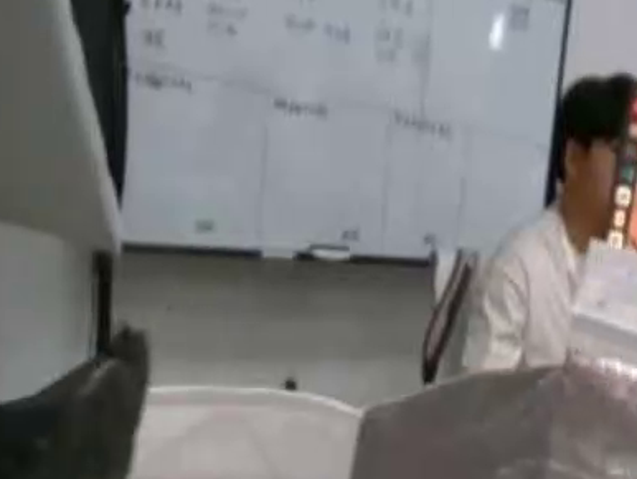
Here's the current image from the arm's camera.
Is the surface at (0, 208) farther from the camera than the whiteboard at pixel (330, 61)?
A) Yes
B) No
B
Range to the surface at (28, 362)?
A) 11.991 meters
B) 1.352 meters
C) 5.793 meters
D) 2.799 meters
D
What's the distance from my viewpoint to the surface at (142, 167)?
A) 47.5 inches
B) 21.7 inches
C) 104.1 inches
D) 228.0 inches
C
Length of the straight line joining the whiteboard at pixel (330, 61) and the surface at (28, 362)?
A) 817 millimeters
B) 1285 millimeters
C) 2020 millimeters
B
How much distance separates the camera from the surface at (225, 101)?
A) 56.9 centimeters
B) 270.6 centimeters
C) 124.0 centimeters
B
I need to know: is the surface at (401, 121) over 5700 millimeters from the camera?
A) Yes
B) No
B
